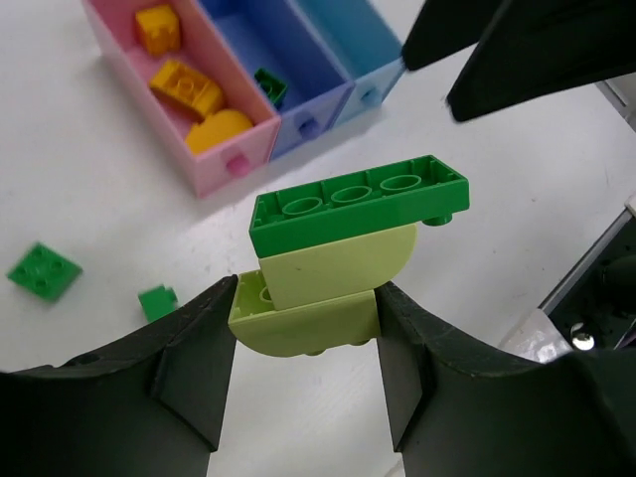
Seen from the camera, the point at (98, 354) lies at a depth of 7.9cm.
Weighing the point at (215, 361) against the point at (131, 147) for camera distance, the nearer is the point at (215, 361).
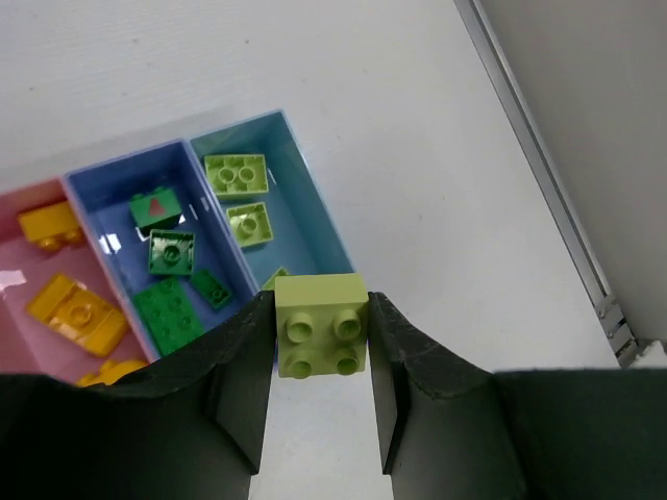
Seen from the camera, the point at (295, 78) lies at a depth of 38.1cm.
Weighing the point at (528, 378) against the point at (196, 273) for camera distance, the nearer is the point at (528, 378).
